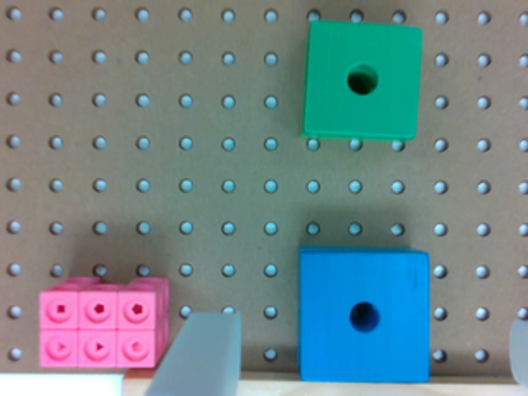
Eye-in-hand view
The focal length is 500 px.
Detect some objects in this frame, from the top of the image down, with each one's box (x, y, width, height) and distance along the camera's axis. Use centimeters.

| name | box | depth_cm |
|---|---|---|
| green cube | [302, 21, 120, 119] | 29.0 |
| blue cube | [299, 248, 130, 135] | 30.0 |
| pink linking cube block | [130, 277, 40, 35] | 28.9 |
| pink linking cube block | [61, 277, 40, 8] | 28.9 |
| pink linking cube block | [79, 284, 45, 46] | 26.3 |
| pink linking cube block | [117, 284, 50, 46] | 26.6 |
| pink linking cube block | [40, 284, 46, 44] | 26.3 |
| pink linking cube block | [157, 315, 11, 45] | 28.4 |
| pink linking cube block | [117, 322, 50, 46] | 26.5 |
| pink linking cube block | [40, 330, 38, 36] | 26.4 |
| pink linking cube block | [78, 330, 39, 38] | 26.5 |

